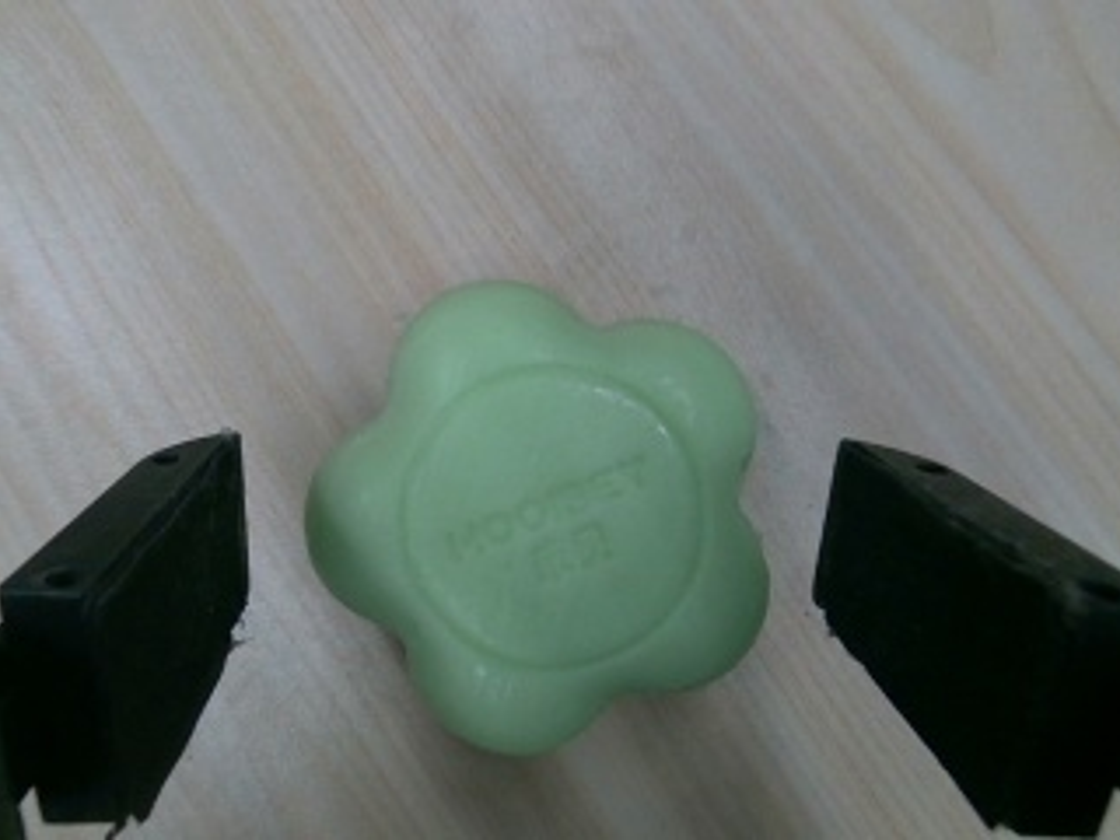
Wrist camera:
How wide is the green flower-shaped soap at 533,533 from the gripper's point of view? approximately 5.7 centimetres
